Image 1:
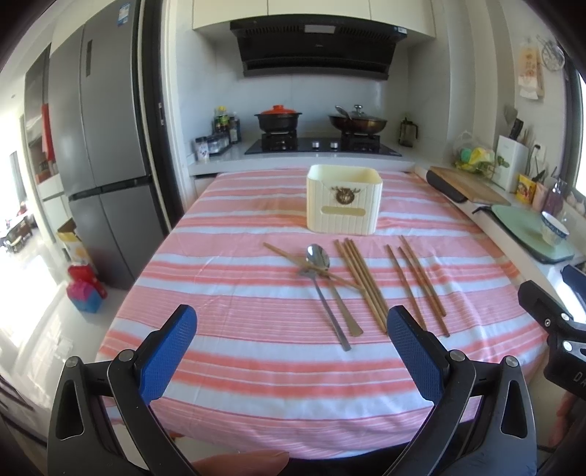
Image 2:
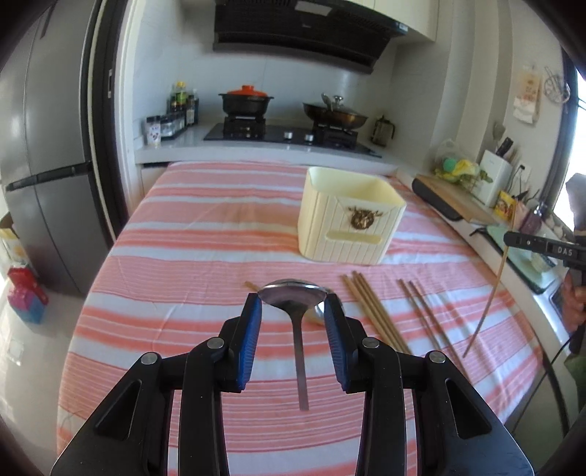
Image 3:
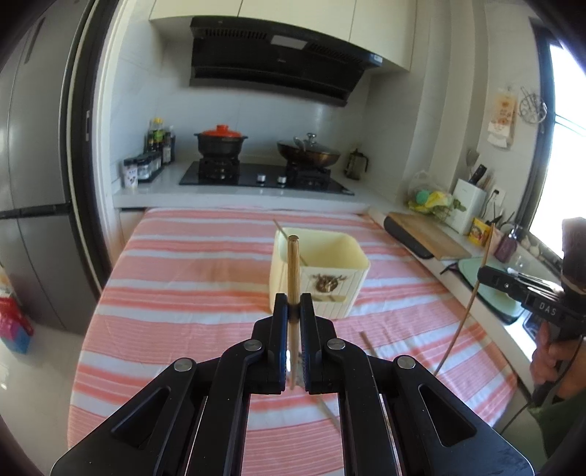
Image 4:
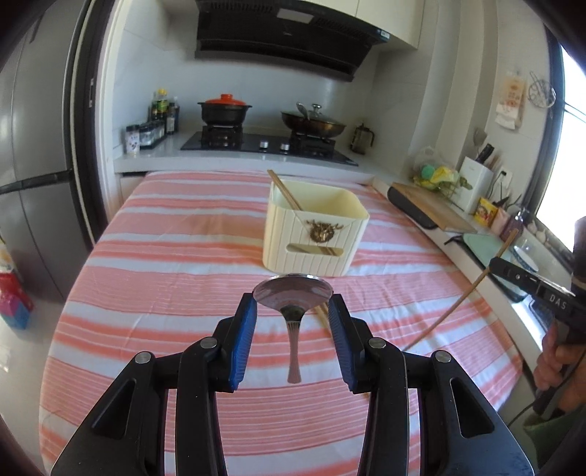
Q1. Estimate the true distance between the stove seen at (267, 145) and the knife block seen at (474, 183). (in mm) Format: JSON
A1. {"value_mm": 950}

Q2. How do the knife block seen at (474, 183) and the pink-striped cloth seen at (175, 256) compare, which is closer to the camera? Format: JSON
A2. {"value": "pink-striped cloth"}

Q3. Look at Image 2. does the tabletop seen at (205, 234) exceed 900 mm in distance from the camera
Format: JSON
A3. {"value": false}

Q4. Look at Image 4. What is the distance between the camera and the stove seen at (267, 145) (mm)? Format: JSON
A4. {"value_mm": 851}

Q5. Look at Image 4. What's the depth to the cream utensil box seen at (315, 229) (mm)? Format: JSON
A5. {"value_mm": 341}

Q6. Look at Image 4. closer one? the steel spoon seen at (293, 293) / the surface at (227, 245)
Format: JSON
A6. {"value": "steel spoon seen at (293, 293)"}

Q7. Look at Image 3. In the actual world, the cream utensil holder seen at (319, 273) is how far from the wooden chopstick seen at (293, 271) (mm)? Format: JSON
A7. {"value_mm": 242}

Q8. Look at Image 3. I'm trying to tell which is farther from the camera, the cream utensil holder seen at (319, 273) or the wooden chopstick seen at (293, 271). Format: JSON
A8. {"value": "cream utensil holder"}

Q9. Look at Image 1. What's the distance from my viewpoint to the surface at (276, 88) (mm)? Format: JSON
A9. {"value_mm": 1179}

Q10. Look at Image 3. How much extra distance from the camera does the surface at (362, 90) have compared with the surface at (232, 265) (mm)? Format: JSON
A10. {"value_mm": 666}

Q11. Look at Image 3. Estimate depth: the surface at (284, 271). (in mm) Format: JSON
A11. {"value_mm": 350}

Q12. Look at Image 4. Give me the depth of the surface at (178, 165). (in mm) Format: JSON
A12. {"value_mm": 671}

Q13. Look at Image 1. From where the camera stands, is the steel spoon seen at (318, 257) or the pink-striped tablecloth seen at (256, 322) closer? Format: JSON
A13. {"value": "pink-striped tablecloth"}

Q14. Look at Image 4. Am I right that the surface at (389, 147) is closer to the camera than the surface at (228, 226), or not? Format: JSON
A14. {"value": false}

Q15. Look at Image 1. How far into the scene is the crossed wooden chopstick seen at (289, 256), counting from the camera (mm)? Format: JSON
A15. {"value_mm": 442}

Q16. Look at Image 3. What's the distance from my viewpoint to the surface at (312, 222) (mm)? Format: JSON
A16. {"value_mm": 786}

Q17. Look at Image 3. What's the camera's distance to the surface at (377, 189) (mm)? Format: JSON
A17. {"value_mm": 1191}

